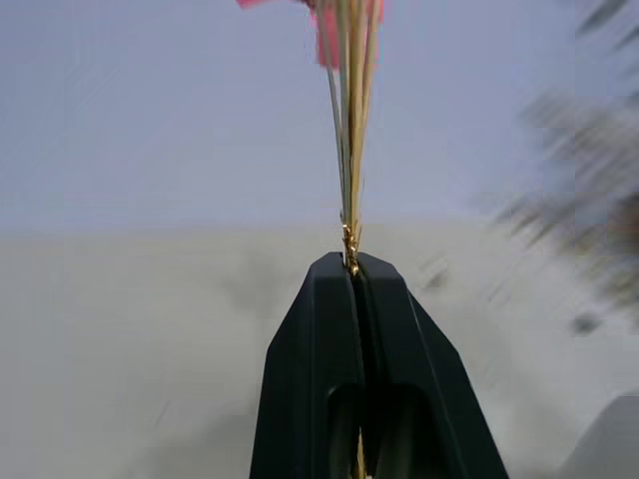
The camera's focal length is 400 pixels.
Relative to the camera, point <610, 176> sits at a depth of 0.85 m.
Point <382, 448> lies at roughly 0.06 m from the camera.
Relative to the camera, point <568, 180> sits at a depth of 0.82 m.
